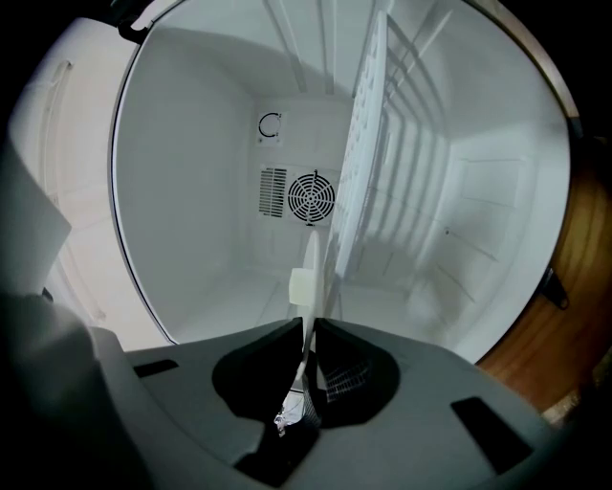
what is distance of pixel column 237, row 354 to the camera
In centimeters, please.

5.3 cm, roughly.

Give me the depth of pixel column 242, row 338. In centimeters, please.

Approximately 6.8 cm.

depth from camera for pixel column 214, row 345
In centimeters, please.

Looks like 5.6 cm.

How far from the camera would you say pixel column 271, row 336 is? In centimeters, please.

Maybe 7.4 cm.

Length of the straight line joining pixel column 237, row 354 and pixel column 271, row 336? In centimeters, please.

About 2.4 cm, straight-line.

Distance between pixel column 214, row 345 and pixel column 242, row 338 please
In centimeters, please.

Roughly 1.6 cm.

